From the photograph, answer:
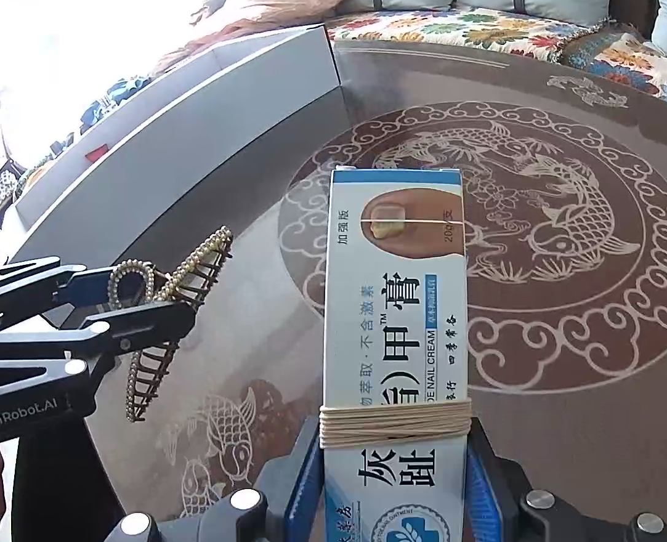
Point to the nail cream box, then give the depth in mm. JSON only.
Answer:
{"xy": [396, 375], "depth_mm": 100}

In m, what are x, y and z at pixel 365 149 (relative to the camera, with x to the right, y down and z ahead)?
(0.029, -0.121, 0.363)

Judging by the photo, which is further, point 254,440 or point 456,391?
point 254,440

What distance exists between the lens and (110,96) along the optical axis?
3.458ft

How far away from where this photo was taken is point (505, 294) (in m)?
0.212

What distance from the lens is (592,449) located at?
0.137 m

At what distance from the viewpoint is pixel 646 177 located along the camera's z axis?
0.805 feet

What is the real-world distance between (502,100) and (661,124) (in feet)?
0.655

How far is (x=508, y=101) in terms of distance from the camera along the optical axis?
1.227 feet

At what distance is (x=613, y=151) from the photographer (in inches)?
10.91

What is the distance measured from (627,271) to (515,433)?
0.452ft

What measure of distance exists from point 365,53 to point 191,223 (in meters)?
0.472

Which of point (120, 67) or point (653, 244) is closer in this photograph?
point (653, 244)

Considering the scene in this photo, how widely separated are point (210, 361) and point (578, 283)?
247 millimetres

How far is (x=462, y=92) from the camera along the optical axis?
40.9 cm

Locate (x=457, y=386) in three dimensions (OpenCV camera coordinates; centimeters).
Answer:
(3.4, 3.2, 9.7)

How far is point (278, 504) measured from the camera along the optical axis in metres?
0.071
